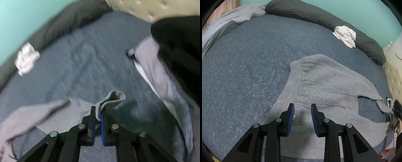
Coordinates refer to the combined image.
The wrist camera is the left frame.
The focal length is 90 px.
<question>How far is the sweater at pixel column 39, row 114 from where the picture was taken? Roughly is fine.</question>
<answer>around 26 cm</answer>
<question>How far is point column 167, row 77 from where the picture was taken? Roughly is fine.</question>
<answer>around 14 cm</answer>
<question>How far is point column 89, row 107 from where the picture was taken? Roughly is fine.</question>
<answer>around 24 cm</answer>
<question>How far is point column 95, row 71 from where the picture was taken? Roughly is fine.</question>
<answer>around 31 cm</answer>
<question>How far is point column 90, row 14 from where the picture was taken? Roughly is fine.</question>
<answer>around 59 cm</answer>
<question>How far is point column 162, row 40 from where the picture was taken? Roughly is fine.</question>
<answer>around 13 cm</answer>
